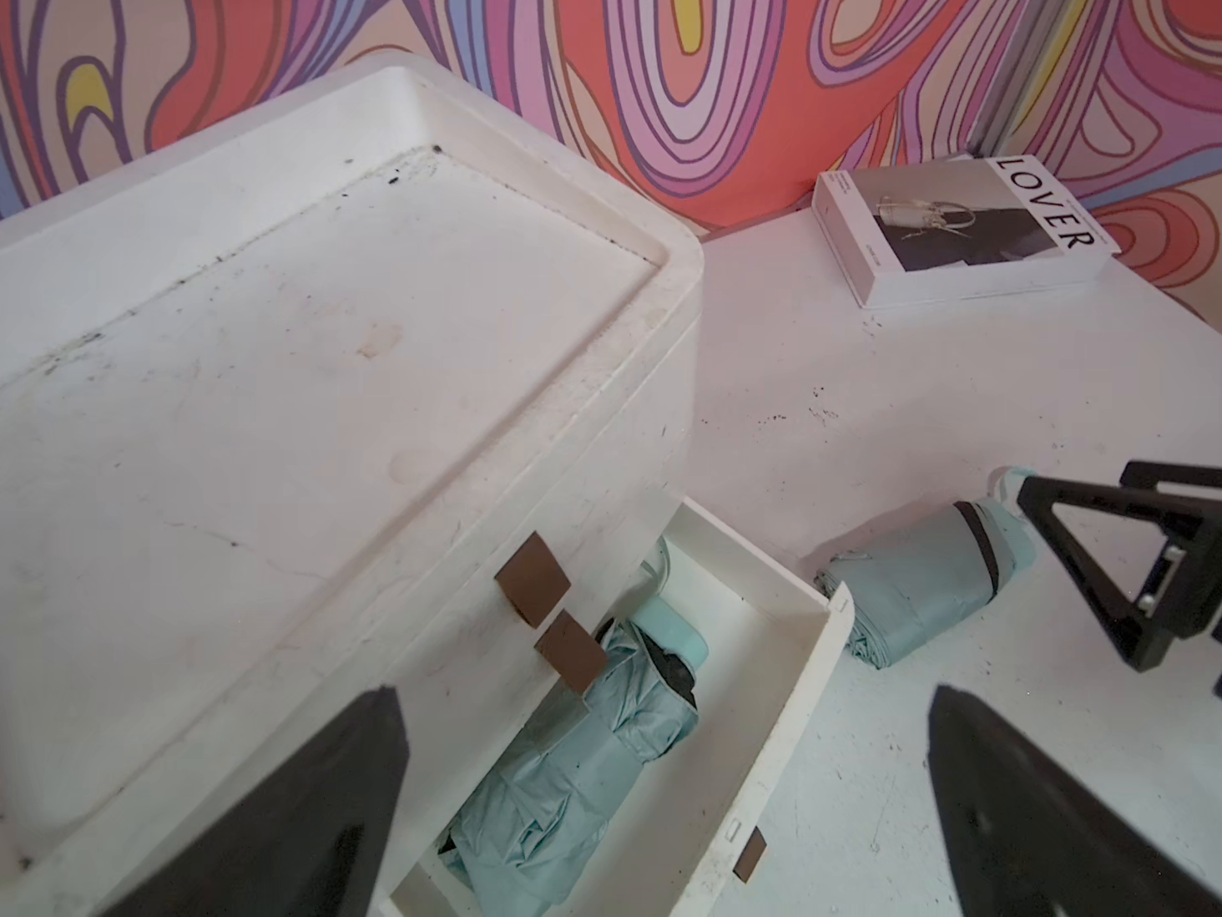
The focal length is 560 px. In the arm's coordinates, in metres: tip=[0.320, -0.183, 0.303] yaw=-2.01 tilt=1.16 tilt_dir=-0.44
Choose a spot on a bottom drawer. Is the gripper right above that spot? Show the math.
Bottom drawer: at (683, 824)
Where the gripper would land: (659, 847)
Gap right in the picture ~ 0.013 m
Gap up in the picture ~ 0.010 m
Picture right, in the arm's axes = (cos(yaw), sin(yaw)) = (cos(-2.01), sin(-2.01)) = (-0.425, -0.905)
Picture up, in the arm's axes = (-sin(yaw), cos(yaw)) = (0.905, -0.425)
Move = gap right * picture right + gap up * picture up = 0.013 * (-0.425, -0.905) + 0.010 * (0.905, -0.425) = (0.004, -0.016) m
Target = tip + move = (0.320, -0.183) + (0.004, -0.016) = (0.324, -0.199) m
Length of the move = sqrt(0.004**2 + (-0.016)**2) = 0.016 m
Lined up (within 0.02 m)? 0.016 < 0.02, so yes
